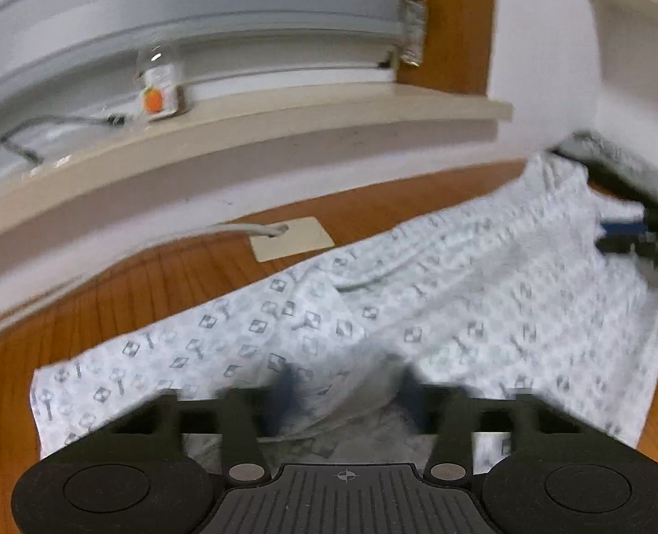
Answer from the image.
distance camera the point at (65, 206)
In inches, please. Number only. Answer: 9.3
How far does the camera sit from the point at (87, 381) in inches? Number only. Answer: 6.5
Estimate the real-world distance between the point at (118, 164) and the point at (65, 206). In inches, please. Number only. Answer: 3.2
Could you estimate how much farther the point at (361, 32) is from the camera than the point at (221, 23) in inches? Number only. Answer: 3.2
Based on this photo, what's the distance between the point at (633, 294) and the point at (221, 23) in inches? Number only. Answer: 18.4
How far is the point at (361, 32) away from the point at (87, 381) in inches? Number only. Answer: 17.6
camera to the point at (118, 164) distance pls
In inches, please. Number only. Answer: 8.5
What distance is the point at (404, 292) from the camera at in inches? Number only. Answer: 9.2
